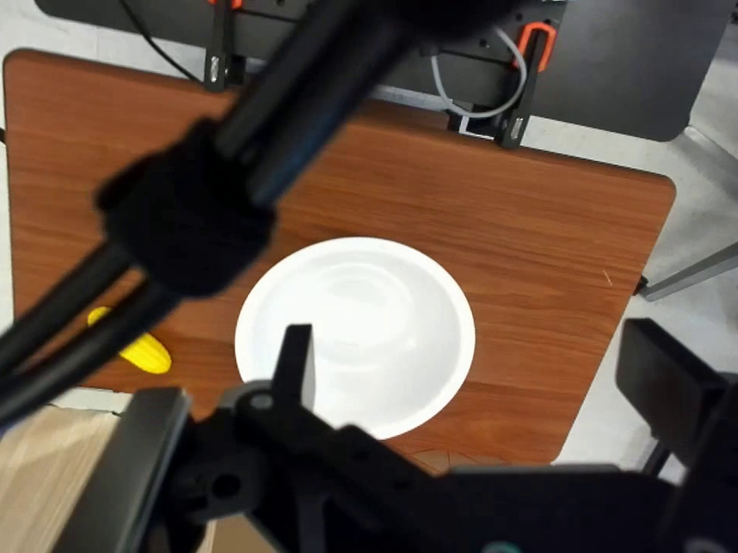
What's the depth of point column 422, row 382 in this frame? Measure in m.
0.540 meters.
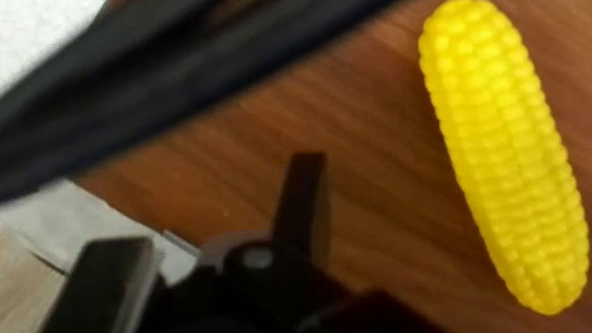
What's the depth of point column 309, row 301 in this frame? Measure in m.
0.108 meters.
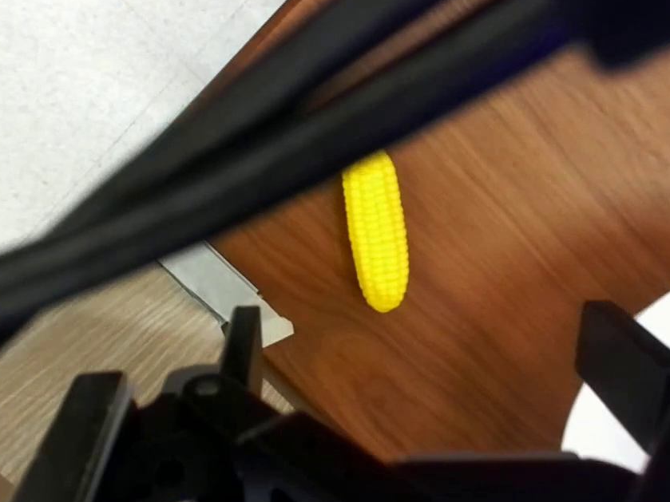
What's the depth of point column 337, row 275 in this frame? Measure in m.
0.333 meters.
